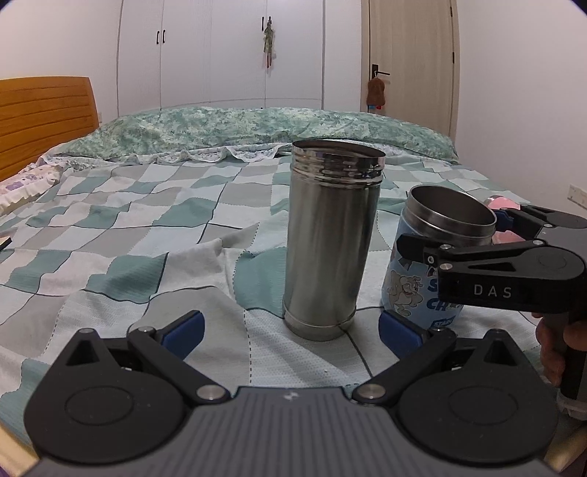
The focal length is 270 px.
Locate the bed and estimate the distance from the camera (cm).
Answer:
(110,238), 37.0 cm

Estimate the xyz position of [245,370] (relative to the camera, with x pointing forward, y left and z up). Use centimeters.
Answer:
(17.6, 3.4, -8.8)

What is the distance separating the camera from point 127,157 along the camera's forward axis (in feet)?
2.76

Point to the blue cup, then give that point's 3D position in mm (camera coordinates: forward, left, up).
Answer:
(422, 290), at (194, -99, -35)

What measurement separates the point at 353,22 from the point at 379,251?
2172mm

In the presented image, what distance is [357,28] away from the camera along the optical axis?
161.0 cm

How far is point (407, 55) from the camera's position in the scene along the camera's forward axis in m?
1.71

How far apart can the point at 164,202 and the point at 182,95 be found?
5.926 feet

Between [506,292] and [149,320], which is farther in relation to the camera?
[149,320]

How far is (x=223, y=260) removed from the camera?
0.30 meters

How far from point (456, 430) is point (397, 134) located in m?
1.06

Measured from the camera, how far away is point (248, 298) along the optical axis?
0.25 metres

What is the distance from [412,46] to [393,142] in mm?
1595

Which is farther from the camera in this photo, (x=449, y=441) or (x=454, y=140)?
(x=454, y=140)

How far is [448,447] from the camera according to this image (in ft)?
0.12

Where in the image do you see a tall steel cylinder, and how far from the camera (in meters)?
[329,242], 0.174 meters

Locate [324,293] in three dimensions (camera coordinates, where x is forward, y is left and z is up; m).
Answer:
(0.194, -0.022, -0.035)

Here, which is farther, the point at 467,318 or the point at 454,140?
the point at 454,140

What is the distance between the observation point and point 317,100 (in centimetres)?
189.3

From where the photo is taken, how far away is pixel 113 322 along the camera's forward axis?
20.0 cm
